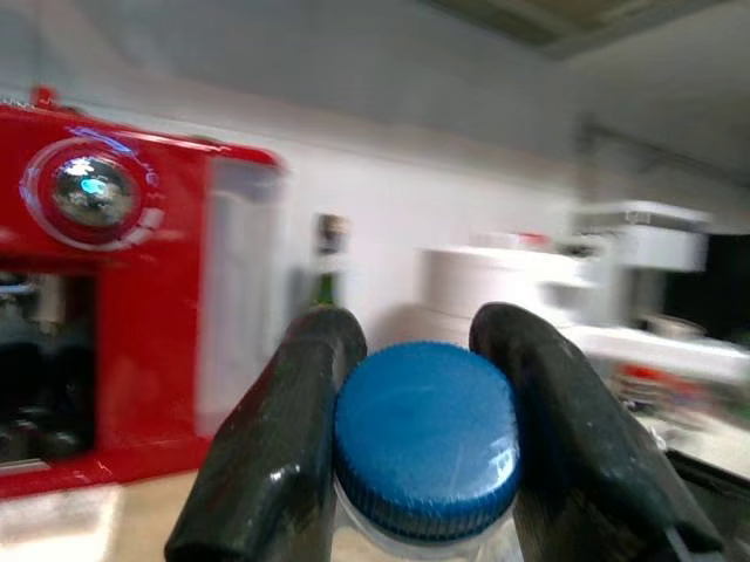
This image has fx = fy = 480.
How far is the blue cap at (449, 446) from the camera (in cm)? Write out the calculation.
Actual size ≈ 2.6 cm
Opposite edges: (336, 460), (518, 438)
Size in pixels = √((518 − 336)² + (460 − 438)²) = 183 px
Distance from the camera = focal length × actual size / size in pixels = 480 × 2.6 / 183 = 6.8 cm
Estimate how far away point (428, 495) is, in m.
0.061
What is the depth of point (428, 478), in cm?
6.2
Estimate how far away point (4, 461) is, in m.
0.341
